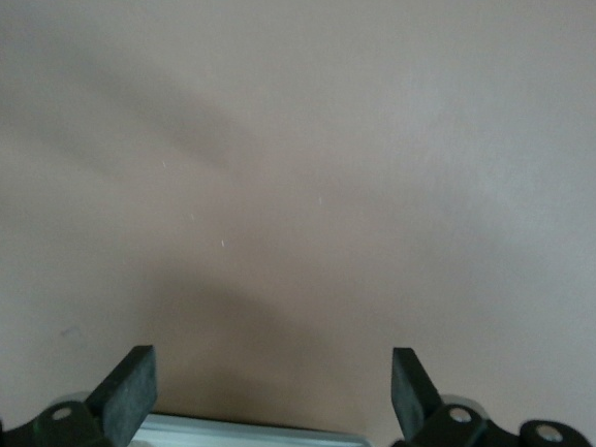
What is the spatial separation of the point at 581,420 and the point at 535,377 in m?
0.098

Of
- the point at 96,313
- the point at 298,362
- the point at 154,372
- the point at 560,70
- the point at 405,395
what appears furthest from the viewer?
the point at 298,362

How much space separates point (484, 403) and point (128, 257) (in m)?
0.413

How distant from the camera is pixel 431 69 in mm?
308

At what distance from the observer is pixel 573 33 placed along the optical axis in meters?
0.302

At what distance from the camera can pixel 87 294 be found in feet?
1.232

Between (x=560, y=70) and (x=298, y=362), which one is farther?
(x=298, y=362)

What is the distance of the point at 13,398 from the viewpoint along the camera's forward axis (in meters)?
0.422

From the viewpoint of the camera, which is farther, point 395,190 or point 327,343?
point 327,343

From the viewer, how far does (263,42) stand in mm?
296

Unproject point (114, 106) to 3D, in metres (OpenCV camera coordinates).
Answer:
(-0.143, -0.091, 0.310)

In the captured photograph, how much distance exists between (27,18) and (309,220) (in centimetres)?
26.0

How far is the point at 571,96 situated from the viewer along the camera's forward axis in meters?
0.321

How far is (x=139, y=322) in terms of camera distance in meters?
0.390

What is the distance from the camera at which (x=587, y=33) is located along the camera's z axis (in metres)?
0.302

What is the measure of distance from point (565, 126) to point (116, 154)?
1.222 ft

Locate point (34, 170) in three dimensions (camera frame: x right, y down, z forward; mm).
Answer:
(-217, -43, 327)

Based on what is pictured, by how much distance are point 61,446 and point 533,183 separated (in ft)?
1.237

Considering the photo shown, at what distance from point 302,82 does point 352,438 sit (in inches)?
15.35

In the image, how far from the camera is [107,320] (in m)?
0.388

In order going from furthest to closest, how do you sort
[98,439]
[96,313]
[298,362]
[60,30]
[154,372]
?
[298,362] > [96,313] > [60,30] > [154,372] > [98,439]

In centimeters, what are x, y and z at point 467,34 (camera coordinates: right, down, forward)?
(12.9, -14.3, 29.9)

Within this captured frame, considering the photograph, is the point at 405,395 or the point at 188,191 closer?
the point at 405,395
